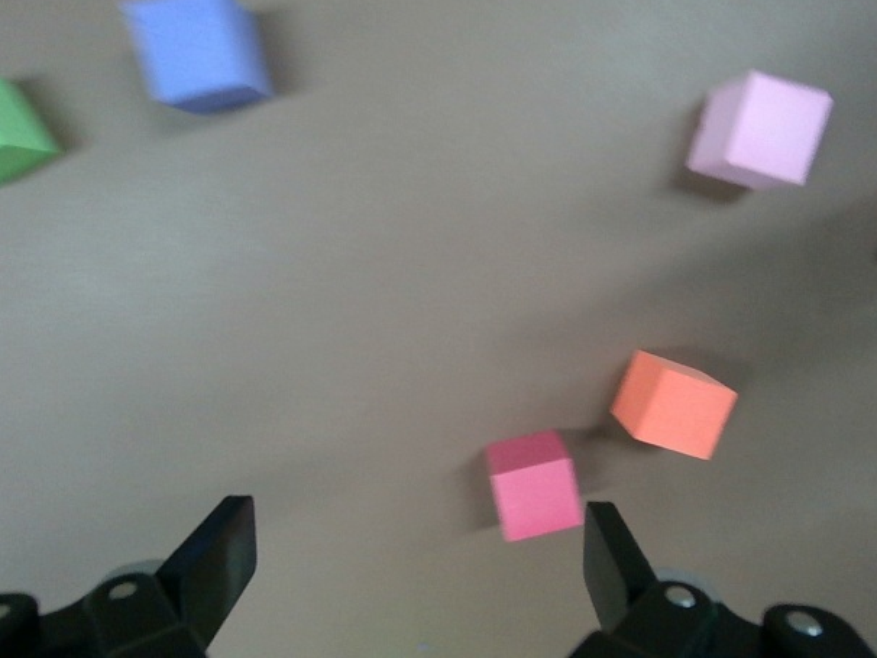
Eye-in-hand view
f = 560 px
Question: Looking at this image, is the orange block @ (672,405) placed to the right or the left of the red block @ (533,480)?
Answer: right

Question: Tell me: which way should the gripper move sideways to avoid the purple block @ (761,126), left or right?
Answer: left

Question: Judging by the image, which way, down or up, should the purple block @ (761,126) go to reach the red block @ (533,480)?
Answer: down

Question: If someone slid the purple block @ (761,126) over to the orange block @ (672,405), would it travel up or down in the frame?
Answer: down

